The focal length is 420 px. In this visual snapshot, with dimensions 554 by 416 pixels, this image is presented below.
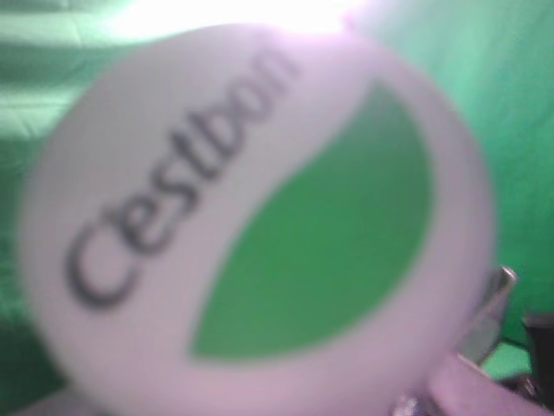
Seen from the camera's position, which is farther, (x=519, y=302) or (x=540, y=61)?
(x=519, y=302)

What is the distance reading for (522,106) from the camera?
56.9 centimetres

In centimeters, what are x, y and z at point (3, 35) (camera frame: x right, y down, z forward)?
(-23.2, -13.4, 36.3)

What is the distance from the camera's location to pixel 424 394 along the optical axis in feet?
0.22

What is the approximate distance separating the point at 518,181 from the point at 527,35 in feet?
0.65

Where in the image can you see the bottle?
[250, 225]

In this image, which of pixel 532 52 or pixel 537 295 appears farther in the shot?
pixel 537 295

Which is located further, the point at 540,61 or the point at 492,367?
the point at 492,367

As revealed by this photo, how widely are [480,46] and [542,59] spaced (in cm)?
8.0

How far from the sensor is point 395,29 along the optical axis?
0.67 m

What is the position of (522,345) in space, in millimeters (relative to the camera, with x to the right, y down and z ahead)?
(400, 247, 701)

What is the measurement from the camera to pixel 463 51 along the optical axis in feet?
1.98

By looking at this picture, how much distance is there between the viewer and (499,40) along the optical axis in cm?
56.2

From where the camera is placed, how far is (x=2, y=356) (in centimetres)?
49.3

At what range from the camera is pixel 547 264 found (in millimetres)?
623

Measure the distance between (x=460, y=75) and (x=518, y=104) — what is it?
0.09 metres

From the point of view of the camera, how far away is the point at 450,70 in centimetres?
62.6

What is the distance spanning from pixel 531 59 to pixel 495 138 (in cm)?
11.5
